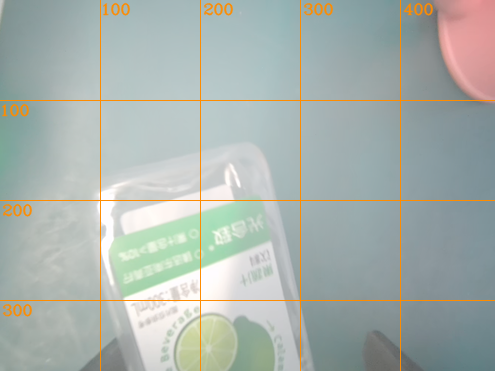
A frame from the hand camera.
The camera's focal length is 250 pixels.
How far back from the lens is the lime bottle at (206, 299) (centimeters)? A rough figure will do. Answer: 9 centimetres
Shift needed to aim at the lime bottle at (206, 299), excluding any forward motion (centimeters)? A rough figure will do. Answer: 1 centimetre left, 2 centimetres up
